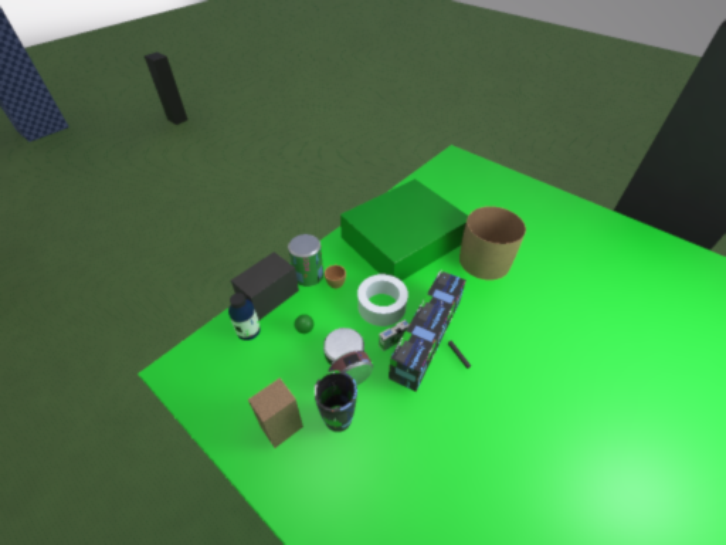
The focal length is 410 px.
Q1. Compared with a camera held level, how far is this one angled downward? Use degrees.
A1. 48

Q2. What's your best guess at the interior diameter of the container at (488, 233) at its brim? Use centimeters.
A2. 13

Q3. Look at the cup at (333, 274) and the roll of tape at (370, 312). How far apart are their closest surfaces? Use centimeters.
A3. 5

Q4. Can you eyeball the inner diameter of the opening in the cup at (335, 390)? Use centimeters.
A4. 7

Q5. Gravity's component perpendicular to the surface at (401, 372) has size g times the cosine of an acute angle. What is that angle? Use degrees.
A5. 89

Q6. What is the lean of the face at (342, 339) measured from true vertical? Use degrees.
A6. 90

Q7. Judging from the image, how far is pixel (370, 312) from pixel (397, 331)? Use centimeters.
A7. 8

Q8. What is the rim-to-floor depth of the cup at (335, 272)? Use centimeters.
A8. 3

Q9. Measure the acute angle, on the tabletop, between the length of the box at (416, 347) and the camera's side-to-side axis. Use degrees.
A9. 61

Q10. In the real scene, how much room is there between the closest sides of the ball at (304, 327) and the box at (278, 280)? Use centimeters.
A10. 7

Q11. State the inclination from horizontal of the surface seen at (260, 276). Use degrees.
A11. 0

